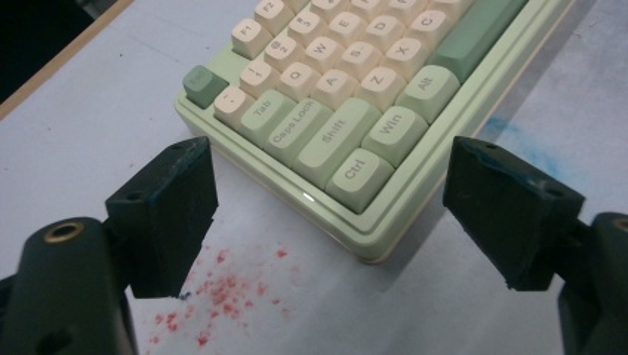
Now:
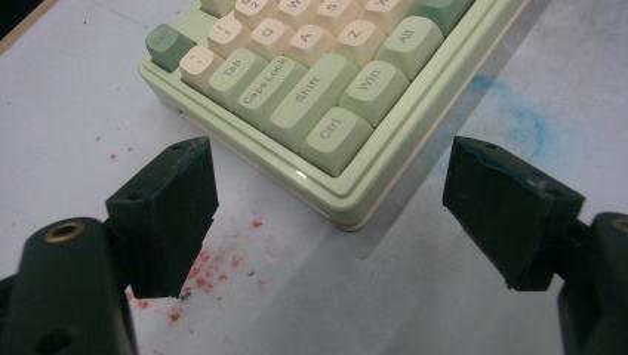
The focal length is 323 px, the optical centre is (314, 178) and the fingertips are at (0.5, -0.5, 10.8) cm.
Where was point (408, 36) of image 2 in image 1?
[426, 83]
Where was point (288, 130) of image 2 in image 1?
[314, 169]
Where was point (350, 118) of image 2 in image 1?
[373, 160]
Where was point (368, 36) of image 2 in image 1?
[389, 82]
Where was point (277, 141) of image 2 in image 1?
[304, 178]
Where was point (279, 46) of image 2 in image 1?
[306, 89]
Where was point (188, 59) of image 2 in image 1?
[222, 99]
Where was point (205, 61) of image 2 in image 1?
[237, 101]
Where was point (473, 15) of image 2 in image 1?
[487, 64]
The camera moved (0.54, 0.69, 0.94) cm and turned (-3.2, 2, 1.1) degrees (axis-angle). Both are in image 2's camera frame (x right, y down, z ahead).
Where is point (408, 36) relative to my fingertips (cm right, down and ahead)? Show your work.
Match in image 1: (426, 83)
Lens distortion: small
Corrected for the turn = (426, 83) rotated by (3.2, -2, -1.1) degrees = (413, 62)
Parallax in y = 62 - 36 = 26 px
Pixels from centre = 62 - 178 = -116 px
Depth = (focal length * move down - pixels from centre * move ahead) / parallax = (323 * 0.69 - (-116) * 0.94) / 26 = (222.87 - (-109.04)) / 26 = 331.91 / 26 = 12.8 cm
Right of the camera = (x - centre x) * depth / focal length = (408 - 314) * 12.8 / 323 = 3.7 cm
Down from the camera = (y - centre y) * depth / focal length = (36 - 178) * 12.8 / 323 = -5.6 cm
From the fingertips = (right, down, depth) - fingertips = (3.7, -5.6, 12.8) - (0.5, -0.5, 10.8) = (3.2, -5.1, 2.0) cm
Between the fingers? no
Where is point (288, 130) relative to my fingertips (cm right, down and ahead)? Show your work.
Match in image 1: (314, 169)
Lens distortion: small
Corrected for the turn = (314, 169) rotated by (3.2, -2, -1.1) degrees = (302, 151)
Parallax in y = 151 - 130 = 21 px
Pixels from centre = 151 - 178 = -27 px
Depth = (focal length * move down - pixels from centre * move ahead) / parallax = (323 * 0.69 - (-27) * 0.94) / 21 = (222.87 - (-25.38)) / 21 = 248.25 / 21 = 11.8 cm
Right of the camera = (x - centre x) * depth / focal length = (288 - 314) * 11.8 / 323 = -0.9 cm
Down from the camera = (y - centre y) * depth / focal length = (130 - 178) * 11.8 / 323 = -1.8 cm
From the fingertips = (right, down, depth) - fingertips = (-0.9, -1.8, 11.8) - (0.5, -0.5, 10.8) = (-1.4, -1.3, 1.0) cm
Between the fingers? maybe
